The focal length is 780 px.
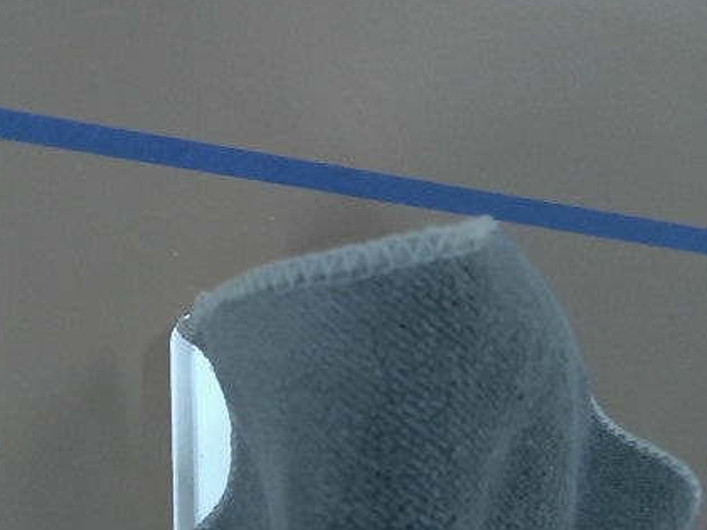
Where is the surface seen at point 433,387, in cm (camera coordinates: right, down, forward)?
(1.2, 1.9, 12.0)

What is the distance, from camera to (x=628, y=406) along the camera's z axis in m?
0.311

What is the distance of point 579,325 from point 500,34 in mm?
115

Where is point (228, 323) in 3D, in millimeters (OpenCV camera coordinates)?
(-21, 10, 130)

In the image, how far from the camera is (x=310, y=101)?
0.918 ft

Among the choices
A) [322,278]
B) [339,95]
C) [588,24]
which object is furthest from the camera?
[588,24]

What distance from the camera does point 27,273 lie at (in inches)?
10.16

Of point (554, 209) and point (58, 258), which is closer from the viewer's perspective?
point (58, 258)

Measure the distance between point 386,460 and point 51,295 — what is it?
0.176 m

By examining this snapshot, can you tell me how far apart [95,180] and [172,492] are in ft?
0.362

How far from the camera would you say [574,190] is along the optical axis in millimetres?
304

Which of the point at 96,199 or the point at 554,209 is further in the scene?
the point at 554,209

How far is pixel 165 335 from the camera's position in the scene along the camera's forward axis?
26.9 centimetres

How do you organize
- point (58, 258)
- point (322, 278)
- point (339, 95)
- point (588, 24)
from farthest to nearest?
point (588, 24) → point (339, 95) → point (58, 258) → point (322, 278)

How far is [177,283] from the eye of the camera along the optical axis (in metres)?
0.269

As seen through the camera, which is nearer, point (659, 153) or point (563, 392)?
point (563, 392)

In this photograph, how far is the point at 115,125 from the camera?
10.40 inches

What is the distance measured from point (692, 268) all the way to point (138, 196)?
0.216 metres

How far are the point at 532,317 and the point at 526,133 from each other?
0.183 m

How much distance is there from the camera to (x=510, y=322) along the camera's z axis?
0.412 ft

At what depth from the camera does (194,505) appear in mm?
270

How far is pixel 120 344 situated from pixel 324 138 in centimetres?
10.1

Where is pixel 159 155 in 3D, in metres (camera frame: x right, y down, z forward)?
(-0.067, -0.038, 0.267)
